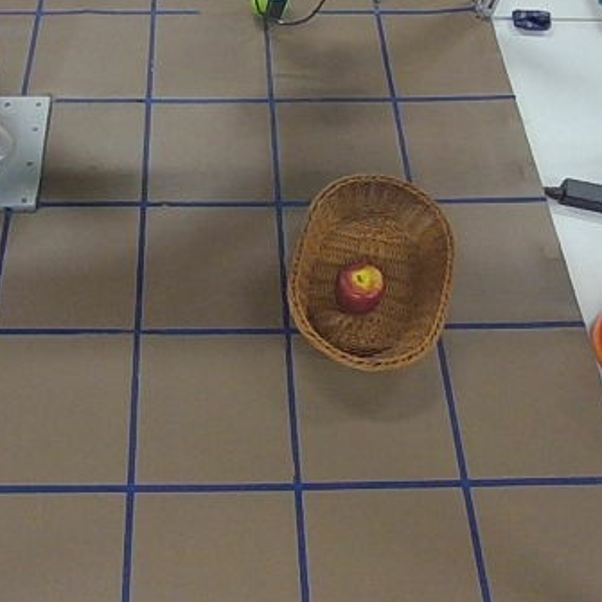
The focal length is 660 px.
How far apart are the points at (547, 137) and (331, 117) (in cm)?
45.9
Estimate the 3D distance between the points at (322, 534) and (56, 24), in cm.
109.9
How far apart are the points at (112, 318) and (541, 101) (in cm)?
100.4
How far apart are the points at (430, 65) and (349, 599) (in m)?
0.987
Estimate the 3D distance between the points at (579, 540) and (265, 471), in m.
0.436
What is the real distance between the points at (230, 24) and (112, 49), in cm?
25.7
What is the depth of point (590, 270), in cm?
119.9
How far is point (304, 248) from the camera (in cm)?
106.9
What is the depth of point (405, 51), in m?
1.361
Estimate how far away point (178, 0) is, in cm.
144.7
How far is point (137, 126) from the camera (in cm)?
126.7
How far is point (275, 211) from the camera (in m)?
1.176
